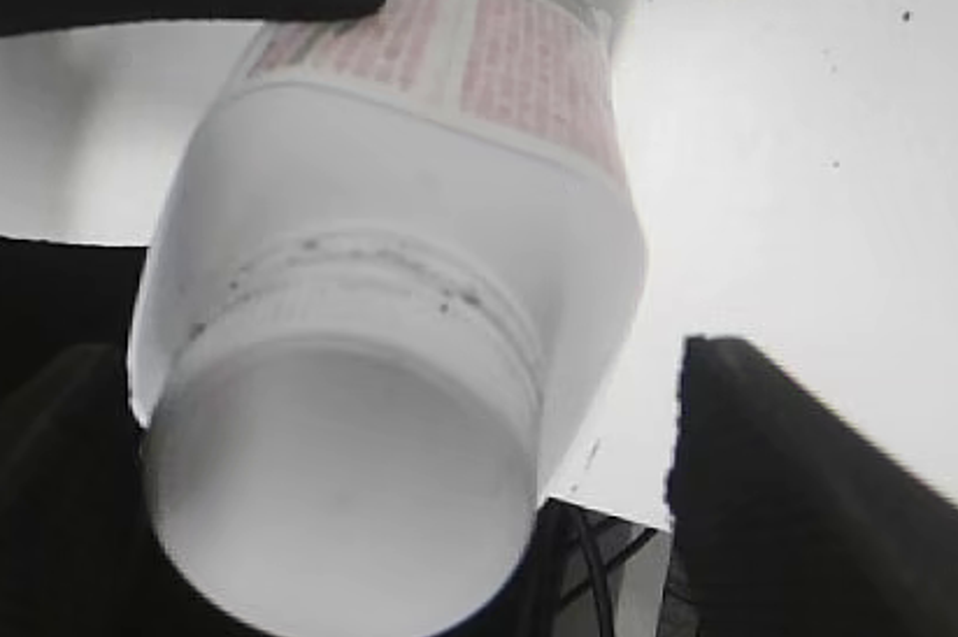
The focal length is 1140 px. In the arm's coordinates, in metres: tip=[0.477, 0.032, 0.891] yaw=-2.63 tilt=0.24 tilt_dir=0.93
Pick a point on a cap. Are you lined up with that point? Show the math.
Cap: at (345, 512)
Going straight down, the gripper lands at: (406, 426)
Offset right in the picture: about -0.004 m
Offset up in the picture: about 0.000 m
Picture right, in the arm's axes = (cos(yaw), sin(yaw)) = (cos(-2.63), sin(-2.63)) = (-0.872, -0.490)
Picture up, in the arm's axes = (-sin(yaw), cos(yaw)) = (0.490, -0.872)
Move = offset right * picture right + offset up * picture up = -0.004 * (-0.872, -0.490) + 0.000 * (0.490, -0.872) = (0.003, 0.002) m
Goal = tip + move = (0.477, 0.032) + (0.003, 0.002) = (0.480, 0.034) m
Length of the move = sqrt(0.003^2 + 0.002^2) = 0.004 m
Lined up (within 0.02 m)? 0.004 < 0.02, so yes
